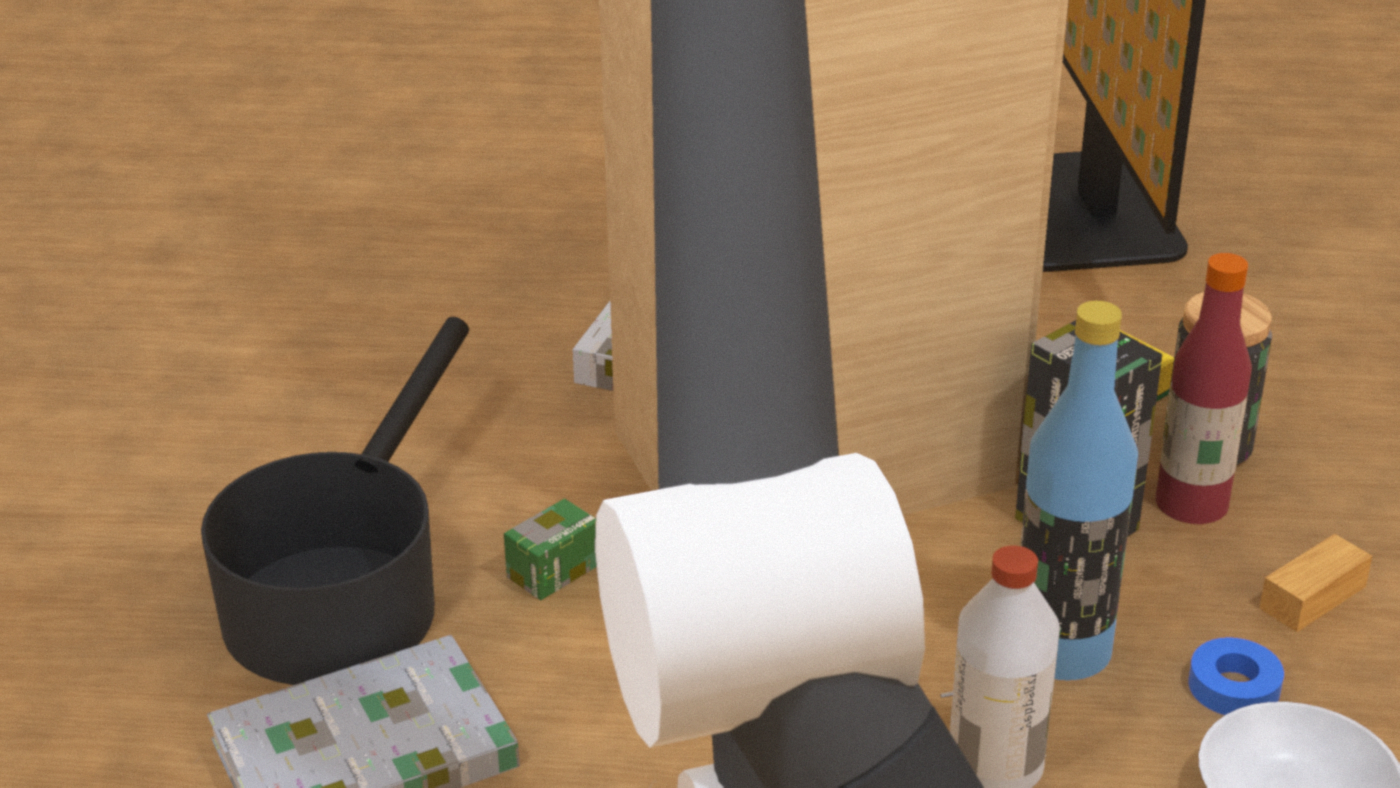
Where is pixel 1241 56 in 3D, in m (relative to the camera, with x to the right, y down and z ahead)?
(0.619, -0.386, 2.491)

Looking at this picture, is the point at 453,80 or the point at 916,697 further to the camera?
the point at 453,80

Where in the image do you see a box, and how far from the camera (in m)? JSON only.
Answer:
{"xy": [551, 549], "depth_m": 1.689}

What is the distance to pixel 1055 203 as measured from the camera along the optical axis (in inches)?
86.45

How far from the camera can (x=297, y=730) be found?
1553mm

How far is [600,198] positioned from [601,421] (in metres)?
0.396

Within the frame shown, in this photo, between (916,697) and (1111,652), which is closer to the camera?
(916,697)

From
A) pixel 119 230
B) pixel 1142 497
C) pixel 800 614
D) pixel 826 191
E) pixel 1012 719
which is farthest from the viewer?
pixel 119 230

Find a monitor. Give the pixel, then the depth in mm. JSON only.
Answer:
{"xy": [1128, 120], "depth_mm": 1999}

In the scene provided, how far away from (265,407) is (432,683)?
43.4 cm

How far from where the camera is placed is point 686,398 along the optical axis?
85.3 cm

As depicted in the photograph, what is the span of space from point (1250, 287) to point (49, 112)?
1299mm

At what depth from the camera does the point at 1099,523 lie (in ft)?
5.064

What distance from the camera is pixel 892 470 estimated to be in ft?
5.780

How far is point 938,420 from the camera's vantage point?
175.1 centimetres

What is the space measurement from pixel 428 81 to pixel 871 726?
1759 mm

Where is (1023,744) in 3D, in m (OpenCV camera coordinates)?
(0.223, 0.242, 1.503)

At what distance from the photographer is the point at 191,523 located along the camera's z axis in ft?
5.878

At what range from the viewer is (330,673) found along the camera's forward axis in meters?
1.621
